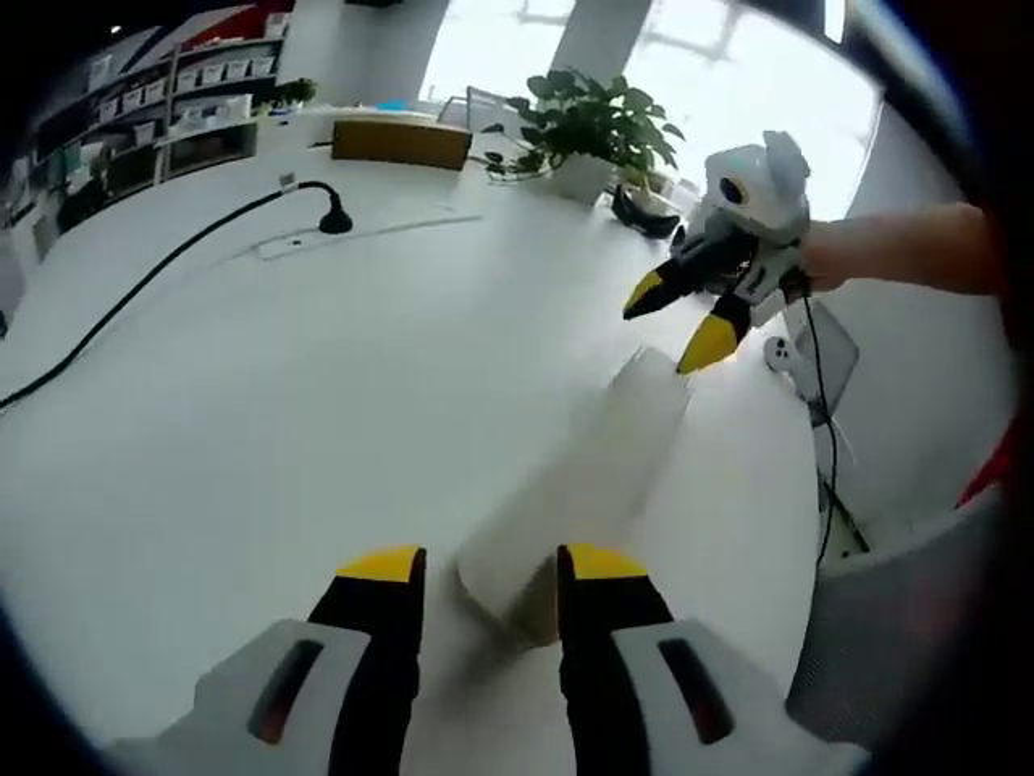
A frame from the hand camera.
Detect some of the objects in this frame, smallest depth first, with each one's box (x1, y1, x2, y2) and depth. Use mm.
- black plastic object: [318, 202, 354, 234]; 297 mm
- cardboard box: [331, 118, 472, 170]; 553 mm
- green potted plant: [486, 70, 685, 204]; 598 mm
- black plastic object: [611, 184, 682, 239]; 690 mm

